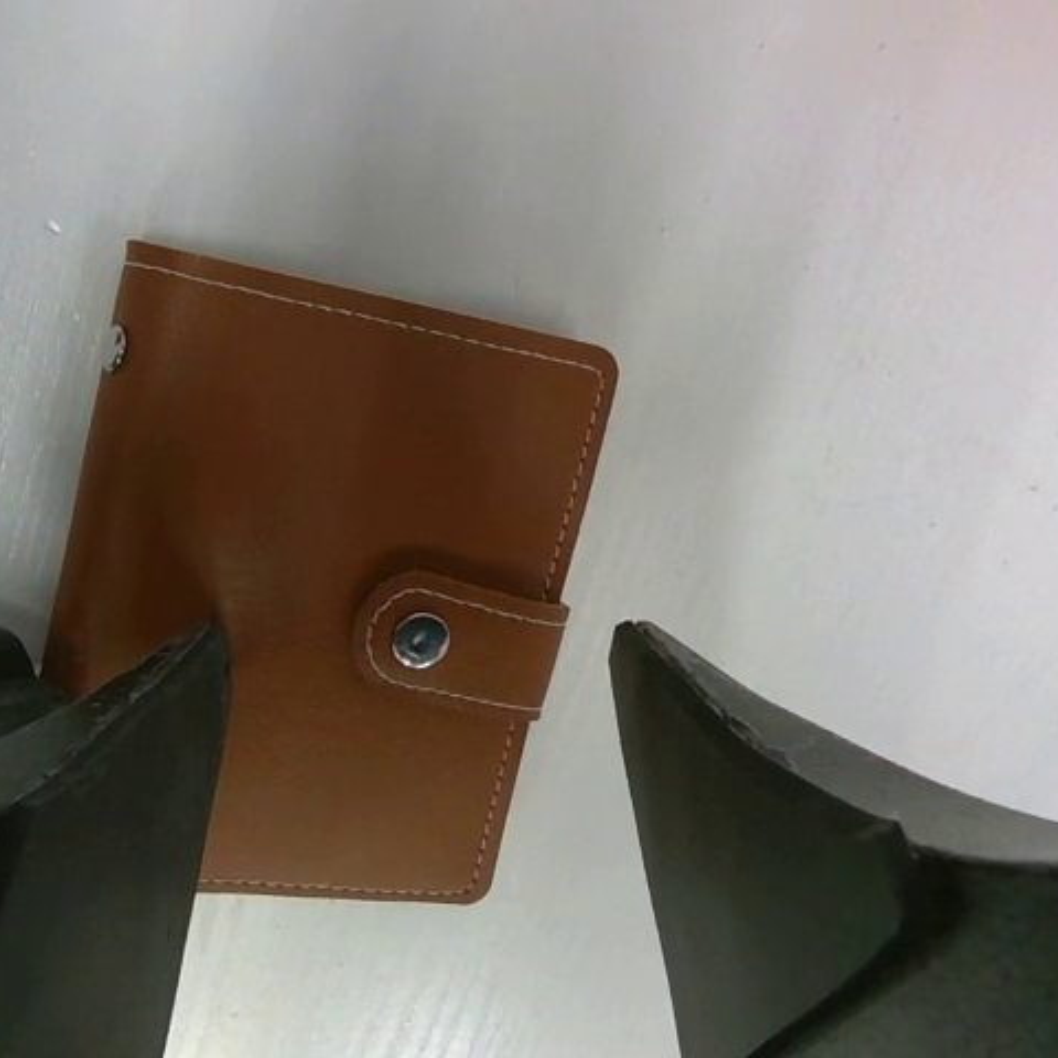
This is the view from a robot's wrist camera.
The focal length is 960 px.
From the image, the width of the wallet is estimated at 8cm.
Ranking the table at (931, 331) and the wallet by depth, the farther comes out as the table.
